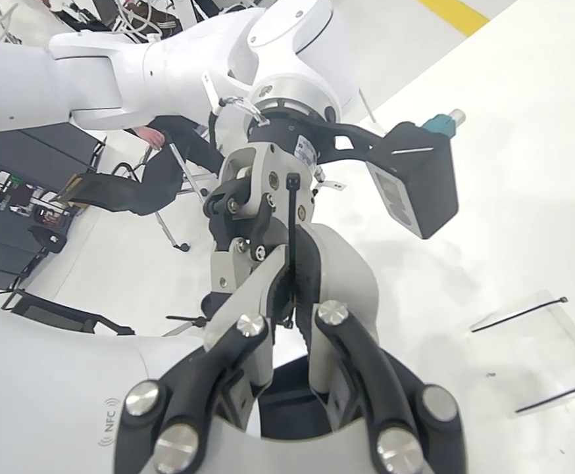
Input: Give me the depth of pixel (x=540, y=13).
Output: 44.6 centimeters
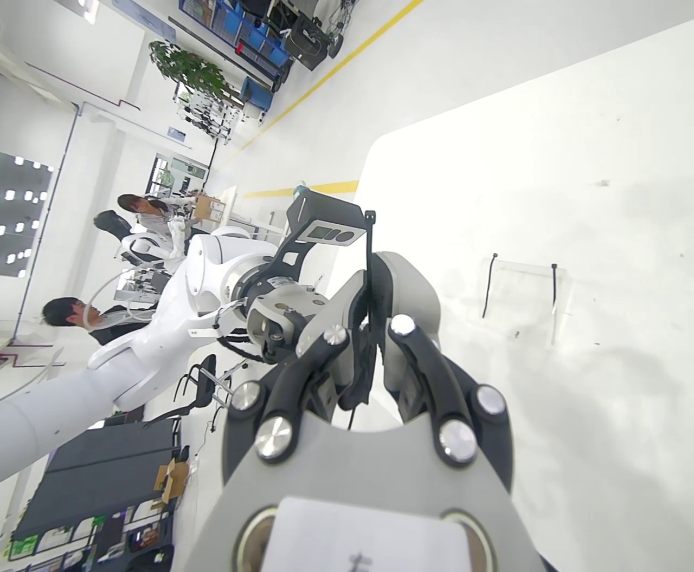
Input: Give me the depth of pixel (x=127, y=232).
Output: 216.7 centimeters
